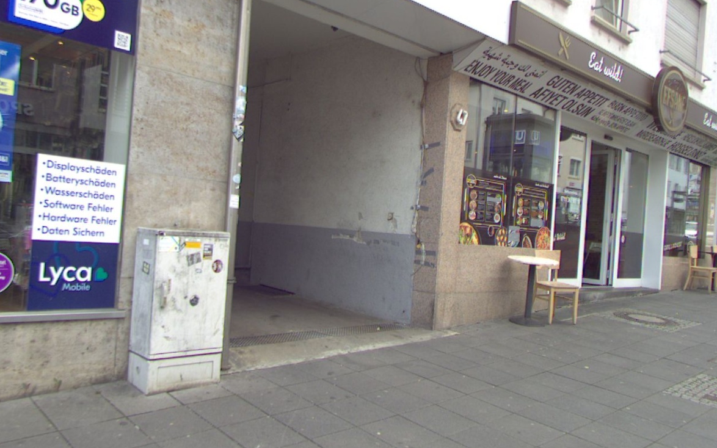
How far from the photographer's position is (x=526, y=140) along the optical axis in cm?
956

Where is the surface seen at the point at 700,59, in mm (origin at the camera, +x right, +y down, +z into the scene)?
(6714, -3127, 12565)

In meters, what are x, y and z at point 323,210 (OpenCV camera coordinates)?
(-0.48, -0.17, 8.15)

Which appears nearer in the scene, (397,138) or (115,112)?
(115,112)

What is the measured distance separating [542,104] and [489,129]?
1.38m

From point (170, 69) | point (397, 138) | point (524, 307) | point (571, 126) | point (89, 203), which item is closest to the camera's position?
point (89, 203)

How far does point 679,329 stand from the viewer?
7.78 metres

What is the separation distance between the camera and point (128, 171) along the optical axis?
13.8 ft

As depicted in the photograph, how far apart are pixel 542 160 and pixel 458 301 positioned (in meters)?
2.78

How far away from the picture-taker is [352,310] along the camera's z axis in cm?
745

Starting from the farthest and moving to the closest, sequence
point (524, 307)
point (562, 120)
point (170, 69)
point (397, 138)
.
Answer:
point (562, 120) → point (524, 307) → point (397, 138) → point (170, 69)

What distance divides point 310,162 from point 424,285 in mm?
2529

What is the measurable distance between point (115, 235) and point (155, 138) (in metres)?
0.74

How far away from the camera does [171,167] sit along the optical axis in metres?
4.41

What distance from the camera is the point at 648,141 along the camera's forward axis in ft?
37.1

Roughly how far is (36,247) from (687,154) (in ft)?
39.8

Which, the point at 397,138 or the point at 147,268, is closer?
the point at 147,268

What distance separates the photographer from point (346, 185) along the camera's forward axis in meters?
7.85

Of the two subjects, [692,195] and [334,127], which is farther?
[692,195]

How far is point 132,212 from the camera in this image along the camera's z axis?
4.20 meters

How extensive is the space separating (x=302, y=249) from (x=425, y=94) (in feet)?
9.08

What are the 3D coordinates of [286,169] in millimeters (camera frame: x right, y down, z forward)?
(-1056, -758, 8758)

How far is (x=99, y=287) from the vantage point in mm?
4100
